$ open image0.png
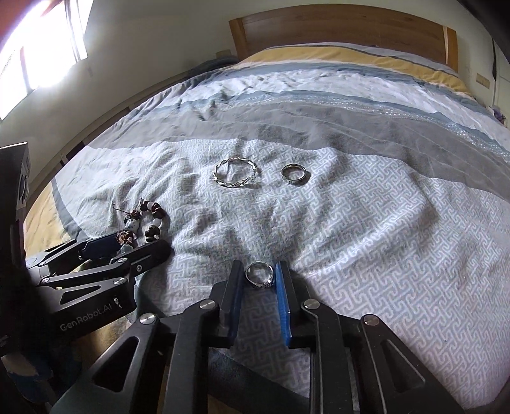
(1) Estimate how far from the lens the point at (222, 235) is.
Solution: 0.128 m
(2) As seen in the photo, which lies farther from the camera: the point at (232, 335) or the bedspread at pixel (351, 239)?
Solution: the bedspread at pixel (351, 239)
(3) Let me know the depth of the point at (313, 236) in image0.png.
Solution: 0.115 m
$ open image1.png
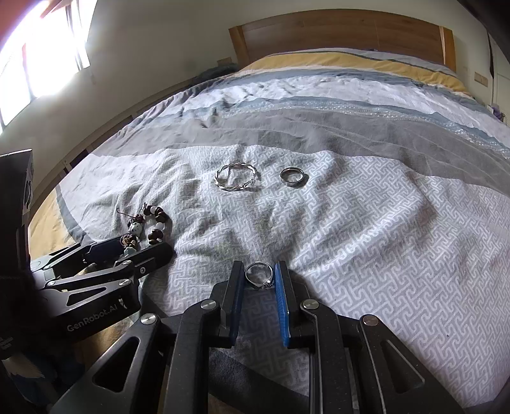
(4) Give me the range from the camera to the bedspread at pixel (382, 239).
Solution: 0.100 m
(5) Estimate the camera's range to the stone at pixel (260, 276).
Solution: 0.109 m
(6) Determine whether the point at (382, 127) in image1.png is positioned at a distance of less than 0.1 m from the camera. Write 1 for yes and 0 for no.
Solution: 0
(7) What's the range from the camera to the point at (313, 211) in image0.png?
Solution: 0.127 m
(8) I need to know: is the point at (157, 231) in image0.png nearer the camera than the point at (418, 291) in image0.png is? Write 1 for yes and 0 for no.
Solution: 0
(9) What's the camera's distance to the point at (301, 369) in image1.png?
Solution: 0.068 m
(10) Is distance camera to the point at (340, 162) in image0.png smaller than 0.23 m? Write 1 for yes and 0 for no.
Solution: 1
